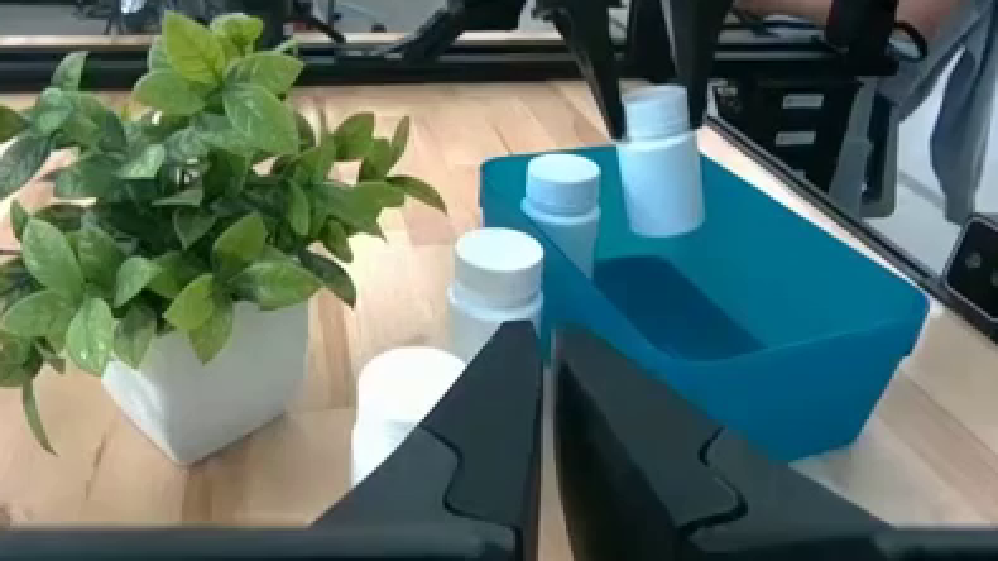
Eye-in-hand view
To approach the bottle located at <658, 155> from its side facing away from the gripper, should you come in from the left or right, in the camera's view?
right
In 'the bottle located at <658, 155> is ___ the camera than the plant', which phrase, closer to or farther from, would make the sentence wrong?
closer to
Would the plant survive a crop that discards everything to the left of the gripper?
no
In a horizontally flipped copy of this photo, which side of the bottle located at <658, 155> would the plant be on: left or right?
right
If the teal basket located at <749, 307> were pushed sideways toward the image's middle, would it go left or right?
left
